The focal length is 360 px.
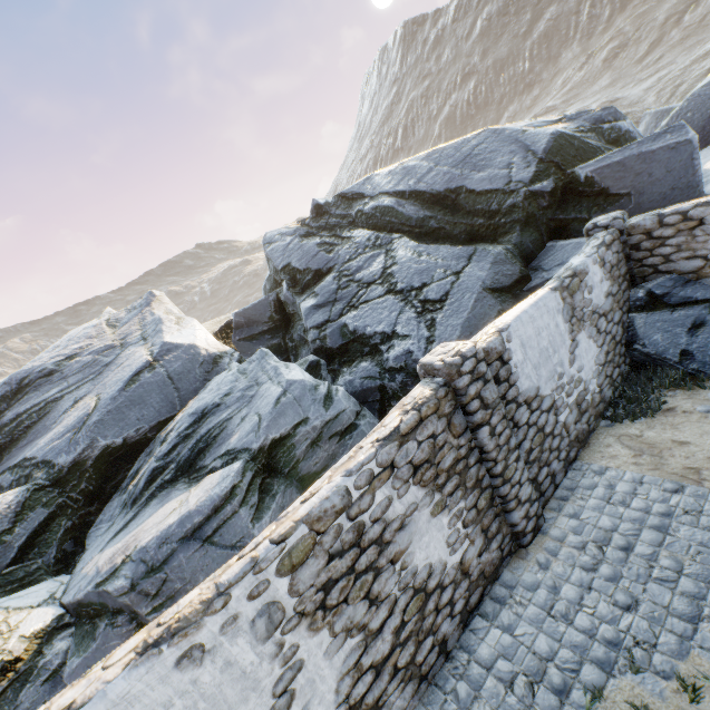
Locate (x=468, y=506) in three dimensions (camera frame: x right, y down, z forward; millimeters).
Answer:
(1539, 2046, 4831)

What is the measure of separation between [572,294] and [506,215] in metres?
4.97

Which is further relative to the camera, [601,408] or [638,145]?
[638,145]

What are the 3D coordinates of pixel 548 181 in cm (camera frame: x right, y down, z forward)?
(535, -480, 983)

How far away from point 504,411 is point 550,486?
1.97 m

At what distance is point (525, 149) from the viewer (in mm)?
11093

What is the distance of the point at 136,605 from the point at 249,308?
37.6 ft

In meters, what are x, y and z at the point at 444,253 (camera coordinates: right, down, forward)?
(2.51, -2.85, 10.00)

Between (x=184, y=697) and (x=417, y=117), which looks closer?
(x=184, y=697)

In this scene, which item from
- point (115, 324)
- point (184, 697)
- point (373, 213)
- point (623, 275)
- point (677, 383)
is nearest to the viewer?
point (184, 697)

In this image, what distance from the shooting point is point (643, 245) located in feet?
24.7

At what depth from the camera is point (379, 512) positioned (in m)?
4.01

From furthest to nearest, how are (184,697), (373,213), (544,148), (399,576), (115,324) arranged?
1. (115,324)
2. (373,213)
3. (544,148)
4. (399,576)
5. (184,697)

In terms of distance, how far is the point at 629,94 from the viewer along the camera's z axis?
112ft

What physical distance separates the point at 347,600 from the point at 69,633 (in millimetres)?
6597

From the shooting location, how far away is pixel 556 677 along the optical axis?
393cm

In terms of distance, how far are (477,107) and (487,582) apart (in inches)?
3170

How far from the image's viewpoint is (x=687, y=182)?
8.65m

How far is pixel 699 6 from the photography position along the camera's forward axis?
1445 inches

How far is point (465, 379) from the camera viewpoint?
463 centimetres

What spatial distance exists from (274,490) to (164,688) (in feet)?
14.0

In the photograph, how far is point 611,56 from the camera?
44232 mm
